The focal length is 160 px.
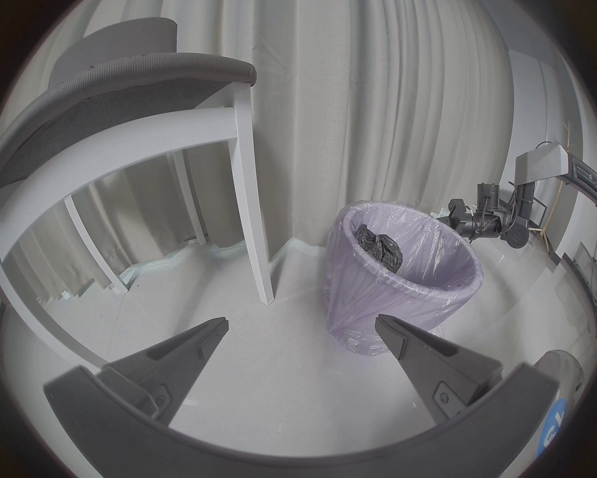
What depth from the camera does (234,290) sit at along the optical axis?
417 millimetres

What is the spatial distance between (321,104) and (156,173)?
0.496 metres

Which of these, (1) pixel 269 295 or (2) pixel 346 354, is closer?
(2) pixel 346 354

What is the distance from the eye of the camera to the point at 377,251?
0.898 feet

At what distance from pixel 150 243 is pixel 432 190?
1209 mm

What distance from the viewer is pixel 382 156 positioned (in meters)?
0.414

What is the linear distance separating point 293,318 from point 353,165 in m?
0.470

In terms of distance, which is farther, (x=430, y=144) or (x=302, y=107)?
(x=430, y=144)

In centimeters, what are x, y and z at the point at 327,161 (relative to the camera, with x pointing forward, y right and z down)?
(39.3, 7.8, -20.3)

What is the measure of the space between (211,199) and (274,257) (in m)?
0.267

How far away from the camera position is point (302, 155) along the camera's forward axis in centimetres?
41.0

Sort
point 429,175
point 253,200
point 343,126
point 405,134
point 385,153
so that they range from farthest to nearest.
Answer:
1. point 429,175
2. point 405,134
3. point 385,153
4. point 343,126
5. point 253,200

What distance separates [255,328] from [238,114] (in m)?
0.396

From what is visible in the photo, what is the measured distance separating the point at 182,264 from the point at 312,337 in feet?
1.576

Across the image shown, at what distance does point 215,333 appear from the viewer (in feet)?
0.250

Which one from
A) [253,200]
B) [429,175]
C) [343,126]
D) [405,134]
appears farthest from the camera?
[429,175]

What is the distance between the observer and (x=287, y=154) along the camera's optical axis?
399 mm

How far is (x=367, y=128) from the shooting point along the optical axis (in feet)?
1.216

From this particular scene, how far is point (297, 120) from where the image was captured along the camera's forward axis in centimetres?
36.3

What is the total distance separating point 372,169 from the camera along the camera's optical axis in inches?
16.99

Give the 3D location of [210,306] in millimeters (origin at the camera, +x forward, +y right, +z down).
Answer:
(371, -226, 173)

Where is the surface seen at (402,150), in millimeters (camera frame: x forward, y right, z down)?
(511, 408, -348)

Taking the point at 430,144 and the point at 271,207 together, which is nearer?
the point at 271,207
